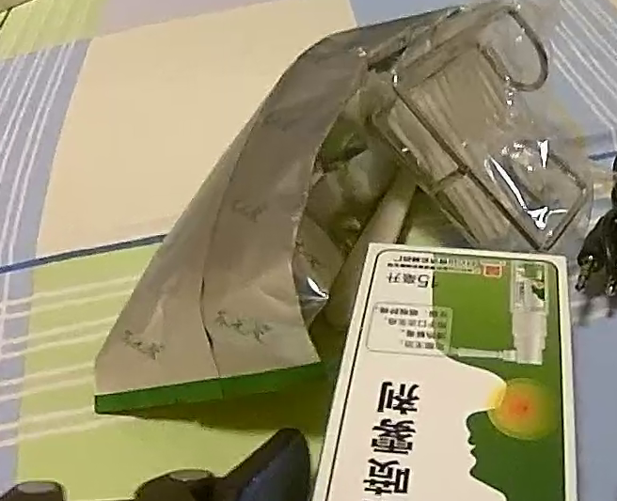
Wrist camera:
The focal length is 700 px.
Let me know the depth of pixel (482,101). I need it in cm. About 22.1 centimeters
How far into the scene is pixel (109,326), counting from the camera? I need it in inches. About 8.8 inches
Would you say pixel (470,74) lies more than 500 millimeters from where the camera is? No
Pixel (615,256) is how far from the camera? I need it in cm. About 20.6 centimeters
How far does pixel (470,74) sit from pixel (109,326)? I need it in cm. About 14.4 centimeters
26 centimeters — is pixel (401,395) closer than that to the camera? Yes
